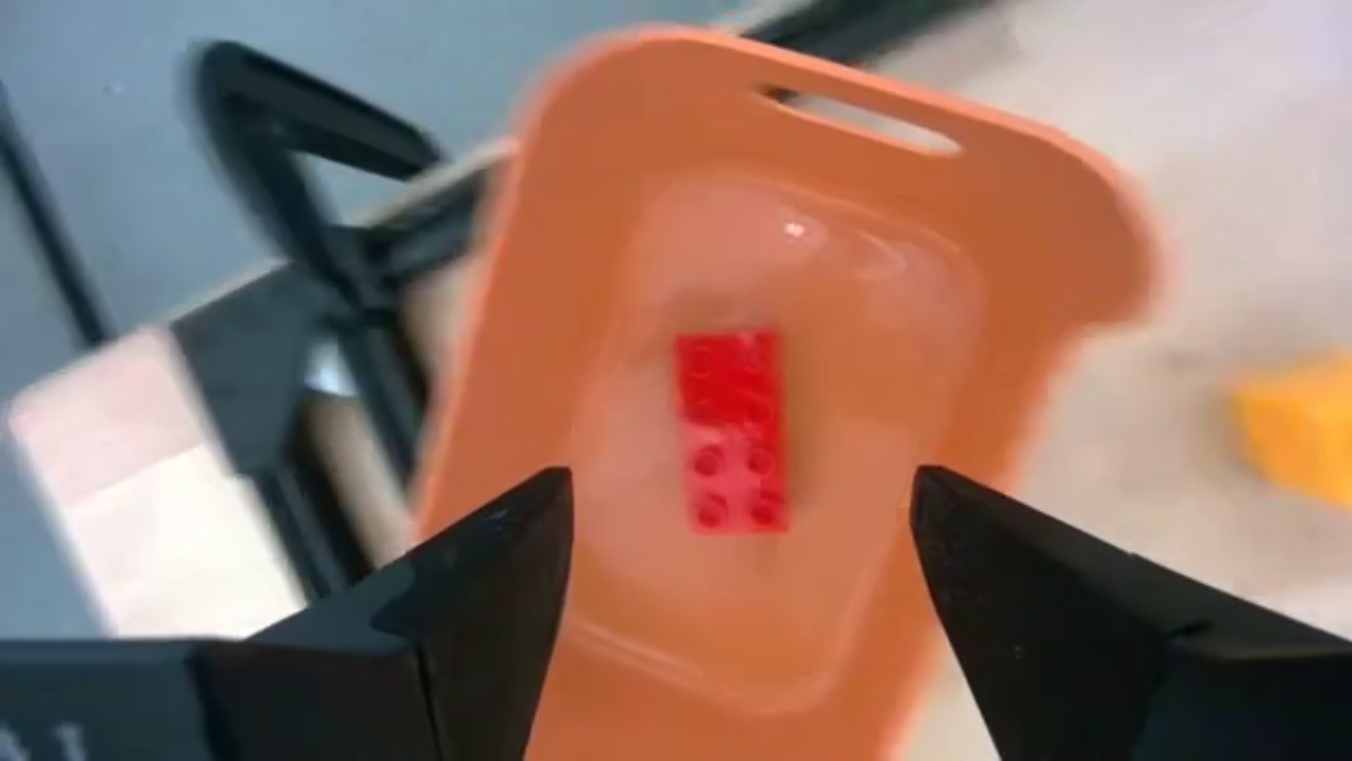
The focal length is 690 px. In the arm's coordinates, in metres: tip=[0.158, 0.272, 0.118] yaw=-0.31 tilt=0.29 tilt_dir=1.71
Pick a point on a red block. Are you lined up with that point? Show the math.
Red block: at (736, 430)
Where the gripper would land: (758, 424)
Gap right in the image ≈ -0.007 m
Gap up in the image ≈ -0.002 m
Image right, in the arm's axes = (cos(yaw), sin(yaw)) = (cos(-0.31), sin(-0.31)) = (0.952, -0.305)
Image up, in the arm's axes = (-sin(yaw), cos(yaw)) = (0.305, 0.952)
Move = gap right × image right + gap up × image up = -0.007 × (0.952, -0.305) + (-0.002) × (0.305, 0.952) = (-0.007, 0.000) m
Target = tip + move = (0.158, 0.272) + (-0.007, 0.000) = (0.151, 0.272) m
Distance to move = √((-0.007)² + 0.000²) = 0.007 m
Lined up (within 0.02 m)? 0.007 < 0.02, so yes
